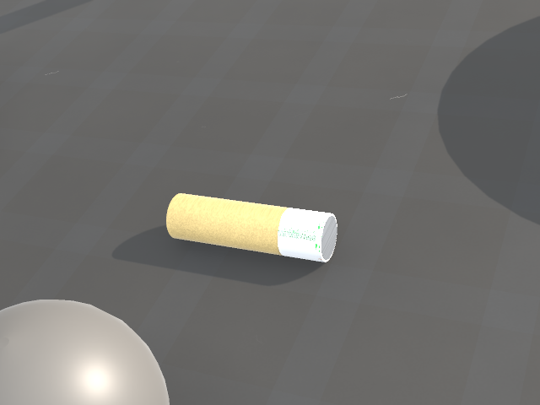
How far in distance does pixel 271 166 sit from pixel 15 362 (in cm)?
17.4

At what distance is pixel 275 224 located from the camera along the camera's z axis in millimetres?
290

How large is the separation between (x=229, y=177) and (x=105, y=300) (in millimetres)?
80

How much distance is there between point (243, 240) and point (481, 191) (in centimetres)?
9.6

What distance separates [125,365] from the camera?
0.669 feet

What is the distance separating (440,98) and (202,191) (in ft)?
0.388

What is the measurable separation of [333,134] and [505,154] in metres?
0.076

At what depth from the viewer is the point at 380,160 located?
33.5 centimetres

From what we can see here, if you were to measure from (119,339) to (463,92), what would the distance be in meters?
0.219

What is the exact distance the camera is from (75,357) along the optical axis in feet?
0.645

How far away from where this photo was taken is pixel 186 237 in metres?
0.309

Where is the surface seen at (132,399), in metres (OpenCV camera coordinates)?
(-0.035, 0.050, 0.201)

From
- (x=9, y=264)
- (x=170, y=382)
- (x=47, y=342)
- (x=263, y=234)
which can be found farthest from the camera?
(x=9, y=264)

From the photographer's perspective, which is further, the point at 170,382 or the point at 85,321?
the point at 170,382

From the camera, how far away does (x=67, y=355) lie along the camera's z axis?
196mm

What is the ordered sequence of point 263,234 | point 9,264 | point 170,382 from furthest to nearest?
1. point 9,264
2. point 263,234
3. point 170,382

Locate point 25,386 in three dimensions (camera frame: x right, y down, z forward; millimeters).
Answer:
(-59, 44, 189)

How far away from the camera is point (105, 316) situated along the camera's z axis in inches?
8.53

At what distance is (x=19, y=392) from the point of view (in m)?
0.189

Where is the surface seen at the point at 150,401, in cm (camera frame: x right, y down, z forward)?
(-3.1, 5.2, 20.7)

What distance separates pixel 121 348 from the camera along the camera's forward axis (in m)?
0.207

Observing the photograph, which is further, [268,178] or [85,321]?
[268,178]
